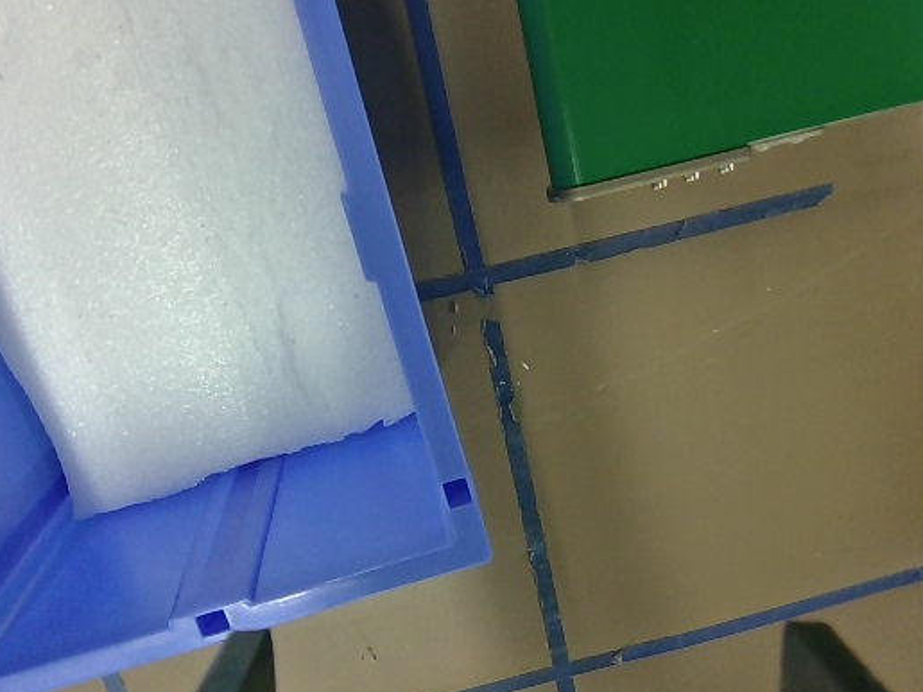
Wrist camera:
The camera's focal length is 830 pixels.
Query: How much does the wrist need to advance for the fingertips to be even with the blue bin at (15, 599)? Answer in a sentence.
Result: The forward offset of the blue bin from the gripper's fingertips along the gripper's axis is 6.3 in.
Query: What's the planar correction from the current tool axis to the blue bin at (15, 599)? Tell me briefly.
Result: It's 7.3 in to the left and 2.3 in down.
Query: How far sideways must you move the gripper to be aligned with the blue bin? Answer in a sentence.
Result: The side offset from the fingertips to the blue bin works out to 7.3 in to the left.
